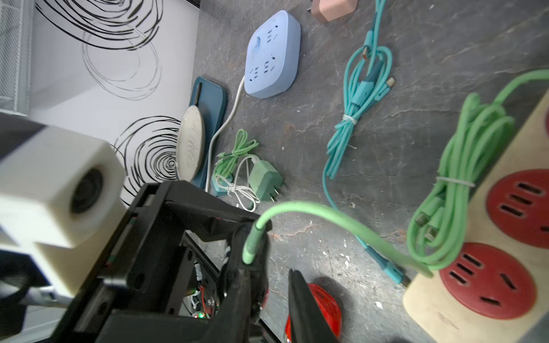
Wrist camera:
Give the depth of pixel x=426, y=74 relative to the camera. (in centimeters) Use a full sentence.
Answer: In camera coordinates, pixel x=426, y=74 has a depth of 16.0 centimeters.
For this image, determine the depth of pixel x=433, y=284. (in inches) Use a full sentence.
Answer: The distance between the lens and pixel x=433, y=284 is 5.0 inches.
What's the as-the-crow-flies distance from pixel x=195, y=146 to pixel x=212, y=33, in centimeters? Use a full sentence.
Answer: Pixel x=195, y=146 and pixel x=212, y=33 are 29.6 centimeters apart.
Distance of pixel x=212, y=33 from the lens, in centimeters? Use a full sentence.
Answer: Pixel x=212, y=33 has a depth from the camera of 52.9 centimeters.
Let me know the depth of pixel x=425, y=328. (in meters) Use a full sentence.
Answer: The camera is separated from pixel x=425, y=328 by 0.127 meters.
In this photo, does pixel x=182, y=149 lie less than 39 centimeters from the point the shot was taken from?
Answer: no
